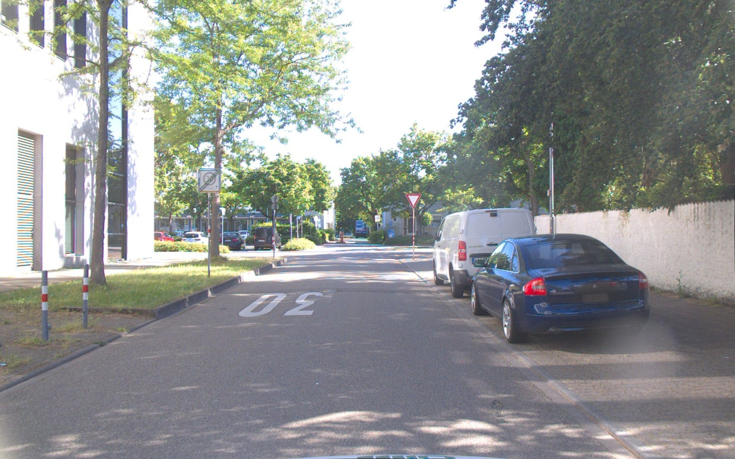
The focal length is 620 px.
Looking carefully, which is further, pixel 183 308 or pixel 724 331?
pixel 183 308

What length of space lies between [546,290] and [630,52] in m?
2.87

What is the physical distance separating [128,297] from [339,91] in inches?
638

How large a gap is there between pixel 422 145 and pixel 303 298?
148 ft

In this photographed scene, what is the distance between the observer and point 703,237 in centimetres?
1170

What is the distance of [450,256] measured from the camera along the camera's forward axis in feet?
47.7

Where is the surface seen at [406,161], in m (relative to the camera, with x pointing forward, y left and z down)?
(58.75, -3.10, -5.82)

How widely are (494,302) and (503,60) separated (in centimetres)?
383

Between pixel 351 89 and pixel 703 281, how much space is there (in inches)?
668

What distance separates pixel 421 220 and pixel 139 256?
36070 mm

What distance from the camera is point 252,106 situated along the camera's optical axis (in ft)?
85.8

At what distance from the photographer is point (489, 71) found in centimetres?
737

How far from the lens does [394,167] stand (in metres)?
58.6

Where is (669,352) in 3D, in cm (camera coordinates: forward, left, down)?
(741, -355, 145)

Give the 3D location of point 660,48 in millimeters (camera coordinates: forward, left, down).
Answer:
(6324, -2941, -1732)

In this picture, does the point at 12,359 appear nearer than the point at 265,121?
Yes

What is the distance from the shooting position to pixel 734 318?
955cm

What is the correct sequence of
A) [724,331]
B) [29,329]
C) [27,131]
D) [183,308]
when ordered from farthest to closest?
[27,131] > [183,308] > [29,329] > [724,331]

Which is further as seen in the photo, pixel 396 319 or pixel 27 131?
pixel 27 131

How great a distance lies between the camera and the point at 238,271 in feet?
64.7

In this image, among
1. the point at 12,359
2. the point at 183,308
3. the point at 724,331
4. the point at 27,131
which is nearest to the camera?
the point at 12,359

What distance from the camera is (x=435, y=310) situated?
1197 centimetres

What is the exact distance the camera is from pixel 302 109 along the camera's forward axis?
87.9 ft
